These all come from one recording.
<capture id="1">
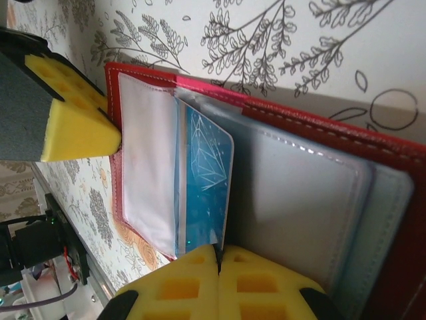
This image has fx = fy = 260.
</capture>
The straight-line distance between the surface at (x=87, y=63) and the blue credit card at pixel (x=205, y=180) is 15.0 cm.
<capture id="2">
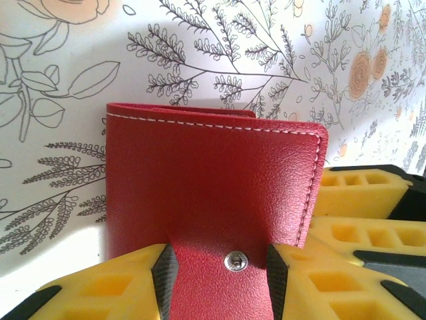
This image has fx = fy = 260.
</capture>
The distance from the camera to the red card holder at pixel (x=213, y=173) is 8.5 cm.
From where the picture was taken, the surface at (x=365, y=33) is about 20.8 cm away.
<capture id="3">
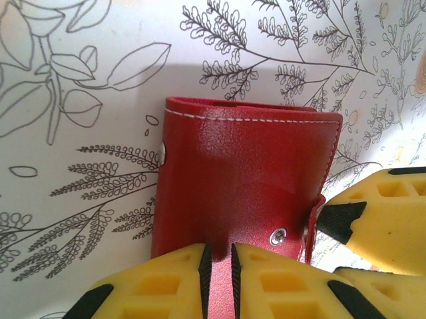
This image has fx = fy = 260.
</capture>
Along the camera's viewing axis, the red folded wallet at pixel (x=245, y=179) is 8.2 cm out.
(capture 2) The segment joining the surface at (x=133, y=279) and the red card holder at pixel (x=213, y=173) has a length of 3.8 cm.
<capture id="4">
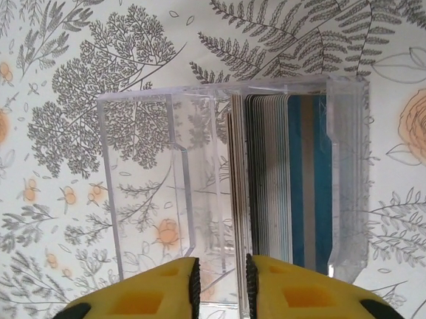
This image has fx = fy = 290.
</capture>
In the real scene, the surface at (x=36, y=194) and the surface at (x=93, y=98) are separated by 10.9 cm, point to point.
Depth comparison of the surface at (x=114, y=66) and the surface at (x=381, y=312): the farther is the surface at (x=114, y=66).
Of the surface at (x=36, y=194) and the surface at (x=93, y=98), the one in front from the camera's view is the surface at (x=93, y=98).
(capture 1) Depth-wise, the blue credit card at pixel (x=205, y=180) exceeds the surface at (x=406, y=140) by 3.9 cm.
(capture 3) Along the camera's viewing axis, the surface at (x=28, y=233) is 6.8 cm out.
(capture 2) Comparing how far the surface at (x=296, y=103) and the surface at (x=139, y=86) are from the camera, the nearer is the surface at (x=139, y=86).
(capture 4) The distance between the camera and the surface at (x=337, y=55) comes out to 14.8 cm.
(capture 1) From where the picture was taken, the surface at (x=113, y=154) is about 16.5 cm away.
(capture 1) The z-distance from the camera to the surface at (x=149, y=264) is 18.6 cm.
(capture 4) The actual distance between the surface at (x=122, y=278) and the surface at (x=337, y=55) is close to 21.9 cm.
